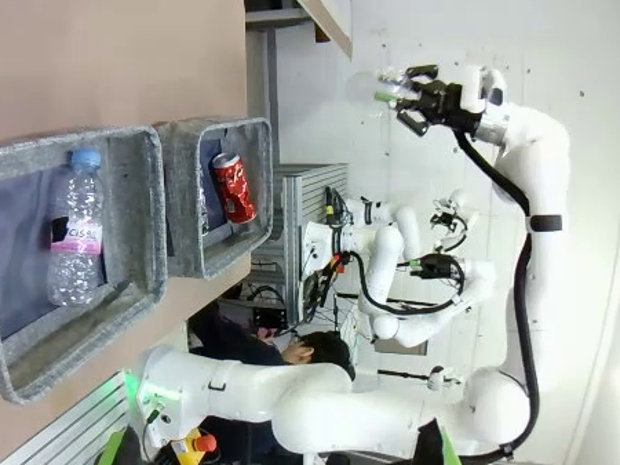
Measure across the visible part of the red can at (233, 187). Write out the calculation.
True size: about 13.2 cm
Opposite edges: (224, 154), (244, 223)
Apparent size = sqrt((244 - 224)^2 + (223 - 154)^2) = 72 px
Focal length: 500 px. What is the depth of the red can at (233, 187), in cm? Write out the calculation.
Distance from the camera = focal length * true size / apparent size = 500 * 13.2 / 72 = 91.7 cm
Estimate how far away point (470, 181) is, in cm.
314.6
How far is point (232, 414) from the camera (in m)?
0.931
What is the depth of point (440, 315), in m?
1.802
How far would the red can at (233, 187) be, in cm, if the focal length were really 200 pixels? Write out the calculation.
Distance from the camera = focal length * true size / apparent size = 200 * 13.2 / 72 = 36.7 cm
